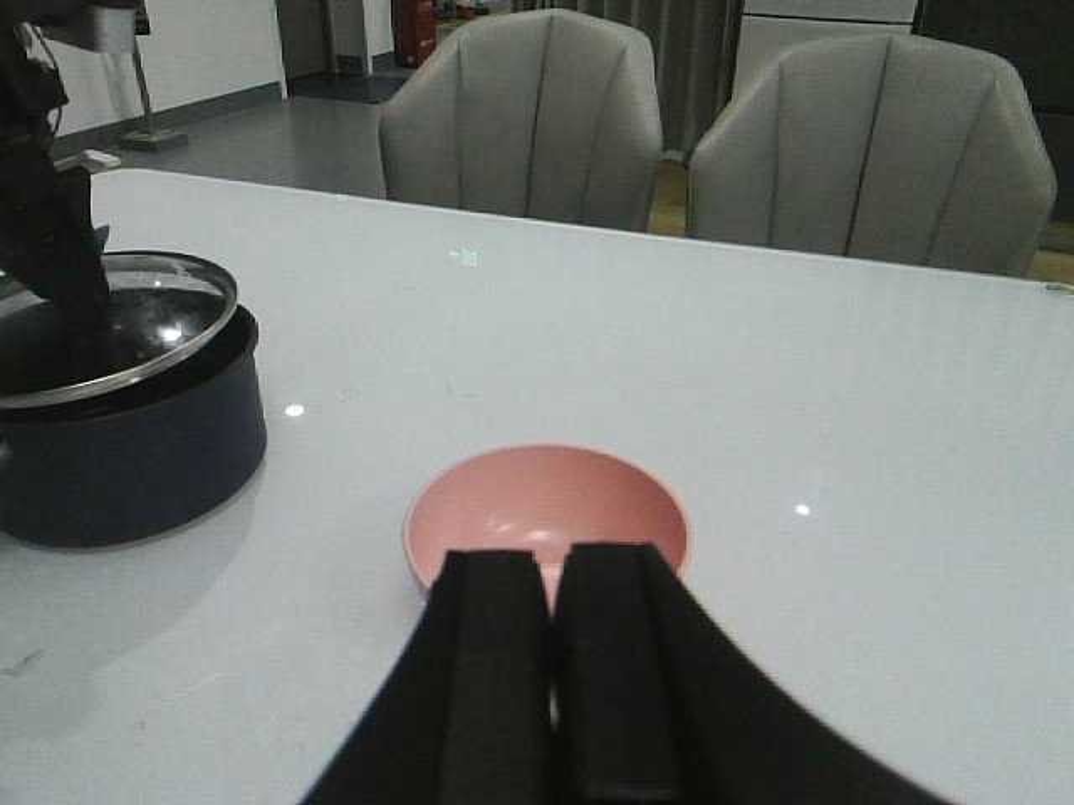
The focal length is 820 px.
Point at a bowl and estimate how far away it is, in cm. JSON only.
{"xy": [539, 498], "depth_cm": 44.2}
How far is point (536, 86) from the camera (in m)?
1.380
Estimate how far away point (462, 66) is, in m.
1.373
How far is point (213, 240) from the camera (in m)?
0.876
